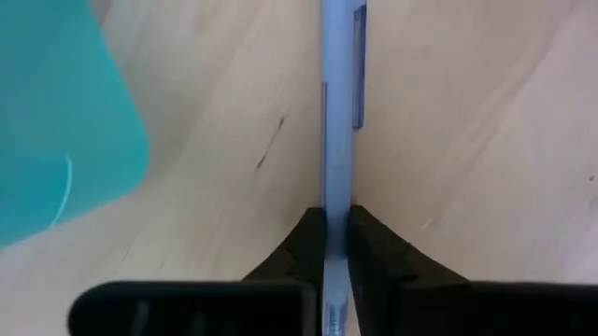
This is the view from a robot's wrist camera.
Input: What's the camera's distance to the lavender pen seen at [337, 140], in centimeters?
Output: That's 8.9 cm.
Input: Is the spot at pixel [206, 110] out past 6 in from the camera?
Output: No
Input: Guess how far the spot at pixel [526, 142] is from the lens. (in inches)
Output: Around 3.5 in.
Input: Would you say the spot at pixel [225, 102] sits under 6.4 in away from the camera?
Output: Yes
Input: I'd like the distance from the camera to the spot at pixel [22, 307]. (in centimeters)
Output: It's roughly 10.2 cm from the lens.
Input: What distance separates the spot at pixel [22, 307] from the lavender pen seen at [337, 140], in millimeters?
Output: My estimate is 119 mm.
